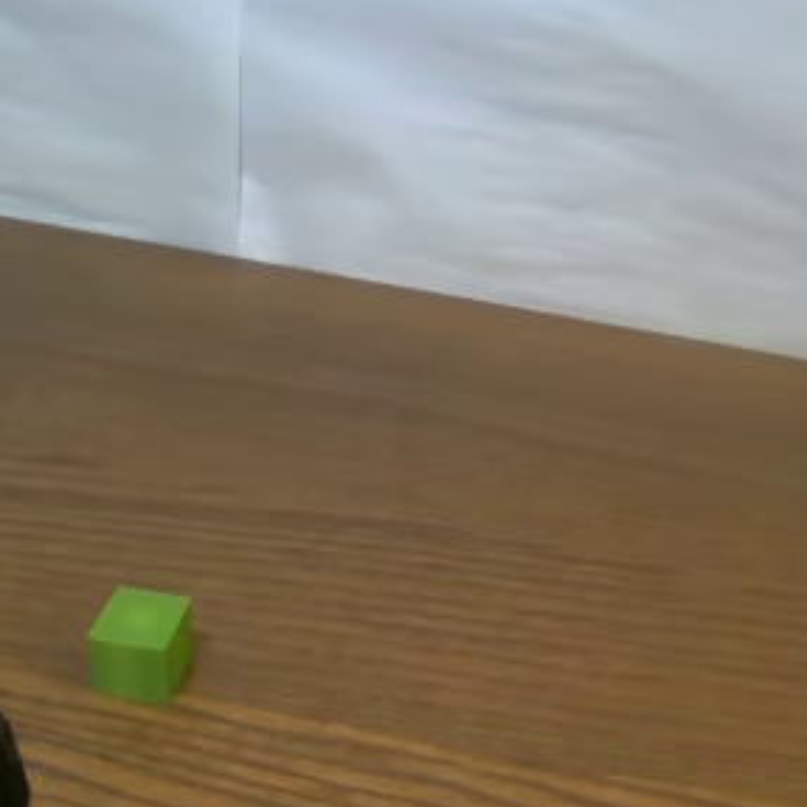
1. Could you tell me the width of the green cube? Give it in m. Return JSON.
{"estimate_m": 0.031}
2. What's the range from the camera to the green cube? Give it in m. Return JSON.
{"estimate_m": 0.312}
